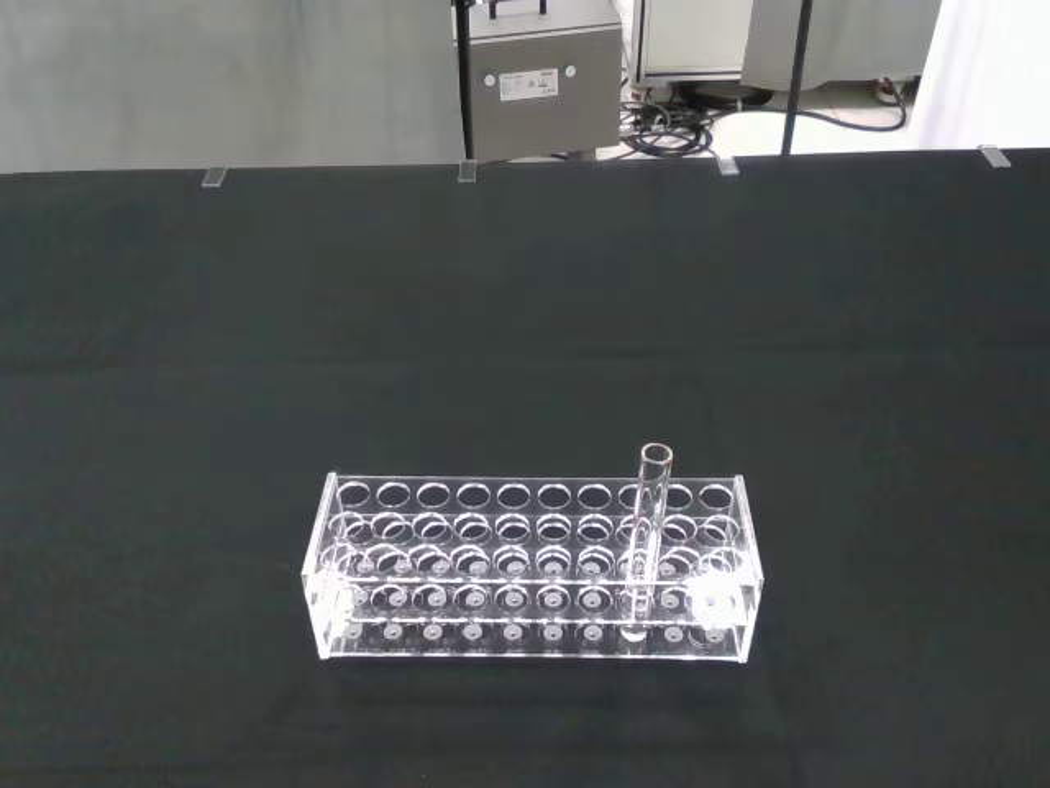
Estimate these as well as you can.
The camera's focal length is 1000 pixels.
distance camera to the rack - 56.5 centimeters.
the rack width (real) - 10.4 centimeters.
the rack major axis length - 24.5 centimeters.
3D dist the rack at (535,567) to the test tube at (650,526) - 7.2 centimeters.
